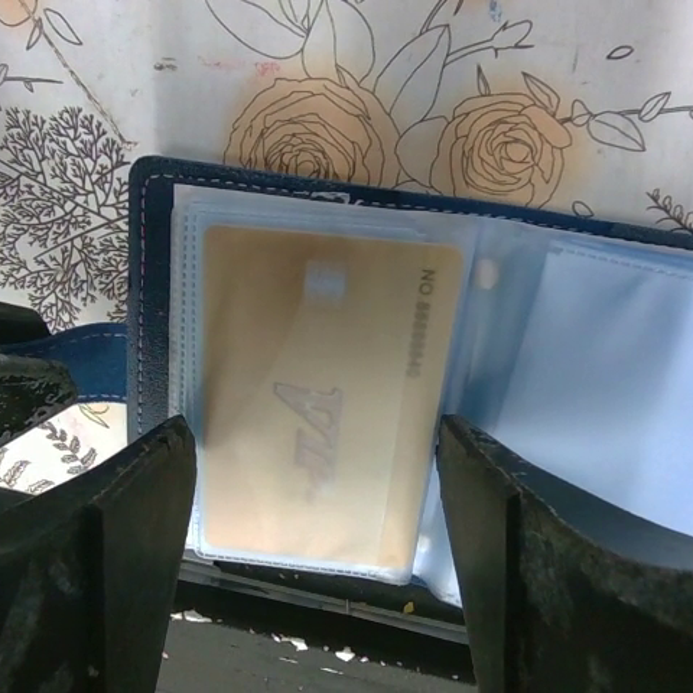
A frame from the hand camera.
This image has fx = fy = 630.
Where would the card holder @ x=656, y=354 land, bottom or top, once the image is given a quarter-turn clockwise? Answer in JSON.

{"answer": "bottom"}

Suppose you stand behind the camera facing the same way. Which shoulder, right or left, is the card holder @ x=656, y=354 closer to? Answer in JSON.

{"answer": "right"}

